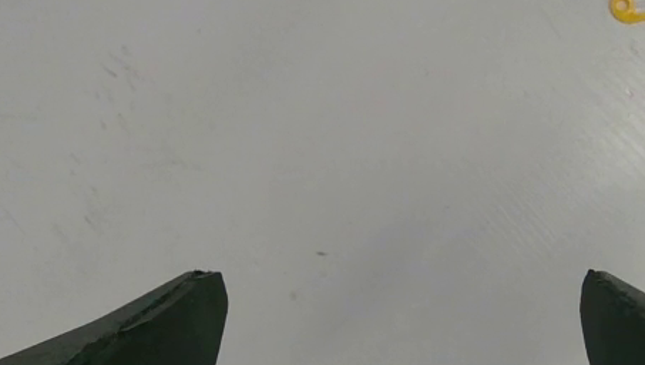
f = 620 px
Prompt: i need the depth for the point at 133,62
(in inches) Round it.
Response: ~19 inches.

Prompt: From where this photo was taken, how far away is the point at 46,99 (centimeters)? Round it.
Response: ~51 centimeters.

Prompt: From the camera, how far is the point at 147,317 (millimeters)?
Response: ~113 millimeters.

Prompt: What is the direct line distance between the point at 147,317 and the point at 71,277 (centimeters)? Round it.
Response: ~43 centimeters.

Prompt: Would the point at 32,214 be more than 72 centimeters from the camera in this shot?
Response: No.

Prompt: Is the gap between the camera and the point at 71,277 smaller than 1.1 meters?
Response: Yes.

